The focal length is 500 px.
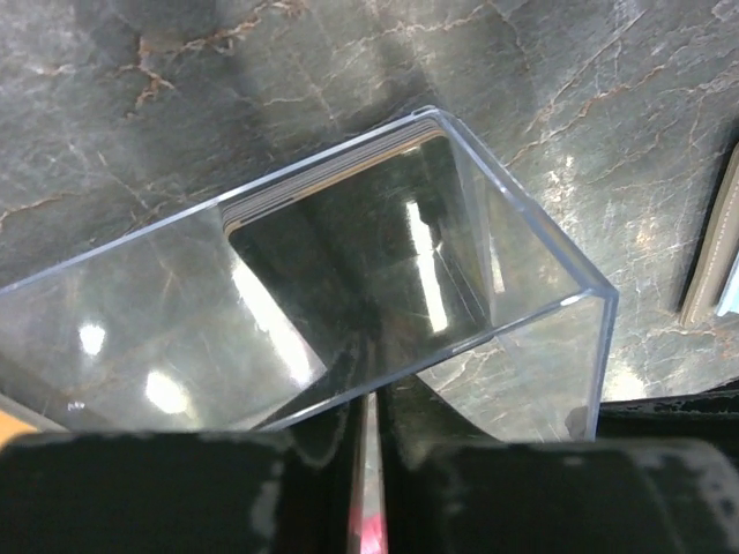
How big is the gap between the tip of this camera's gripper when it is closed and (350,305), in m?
0.01

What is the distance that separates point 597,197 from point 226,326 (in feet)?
0.39

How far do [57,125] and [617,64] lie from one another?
12.5 centimetres

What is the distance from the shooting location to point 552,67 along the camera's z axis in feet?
0.38

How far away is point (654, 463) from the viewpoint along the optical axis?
0.03 metres

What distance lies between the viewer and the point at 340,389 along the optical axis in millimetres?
98

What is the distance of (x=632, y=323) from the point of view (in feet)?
0.71

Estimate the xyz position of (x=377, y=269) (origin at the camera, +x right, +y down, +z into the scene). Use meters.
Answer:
(0.002, -0.002, 0.139)

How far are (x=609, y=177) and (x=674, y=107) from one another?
0.080 feet

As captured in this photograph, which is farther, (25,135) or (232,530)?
(25,135)

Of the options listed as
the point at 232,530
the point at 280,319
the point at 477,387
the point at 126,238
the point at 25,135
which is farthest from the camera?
the point at 477,387

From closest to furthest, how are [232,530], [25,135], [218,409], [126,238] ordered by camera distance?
[232,530]
[25,135]
[126,238]
[218,409]

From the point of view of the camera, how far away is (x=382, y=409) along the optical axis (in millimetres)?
88

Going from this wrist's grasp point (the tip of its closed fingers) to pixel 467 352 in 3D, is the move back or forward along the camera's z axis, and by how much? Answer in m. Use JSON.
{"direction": "forward", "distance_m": 0.044}

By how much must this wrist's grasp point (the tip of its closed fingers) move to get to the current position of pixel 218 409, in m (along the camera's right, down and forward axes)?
(-0.051, 0.025, 0.018)

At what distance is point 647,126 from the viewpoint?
138 mm

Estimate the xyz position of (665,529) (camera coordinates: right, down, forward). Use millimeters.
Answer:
(18, 15, 29)

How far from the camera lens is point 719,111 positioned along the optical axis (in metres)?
0.14

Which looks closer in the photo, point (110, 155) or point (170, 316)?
point (110, 155)

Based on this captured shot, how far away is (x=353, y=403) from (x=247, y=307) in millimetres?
59

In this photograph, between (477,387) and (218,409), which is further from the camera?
(477,387)

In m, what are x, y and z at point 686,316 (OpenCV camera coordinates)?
(0.138, 0.017, 0.213)

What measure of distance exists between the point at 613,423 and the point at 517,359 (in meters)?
0.09

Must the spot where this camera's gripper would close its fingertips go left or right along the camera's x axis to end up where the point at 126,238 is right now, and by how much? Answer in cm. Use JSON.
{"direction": "left", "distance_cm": 5.7}

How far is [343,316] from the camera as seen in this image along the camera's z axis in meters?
0.15

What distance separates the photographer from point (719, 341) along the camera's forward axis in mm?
257

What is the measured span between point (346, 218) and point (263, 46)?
0.04m
